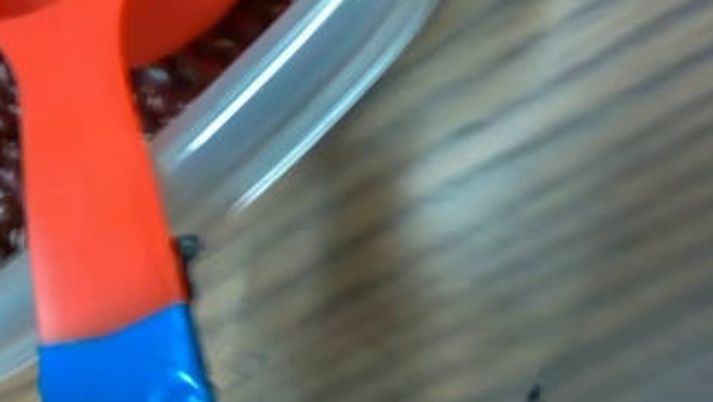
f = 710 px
The distance from the camera to the spot at pixel (369,53) is 0.08m.
The distance from the camera to the spot at pixel (521,253) is 0.15m.
The distance from the camera to the spot at pixel (507,49) is 0.14m.
The distance from the camera to the spot at pixel (685,106) is 0.14m.
The distance from the camera to the spot at pixel (176,141) is 0.08m.
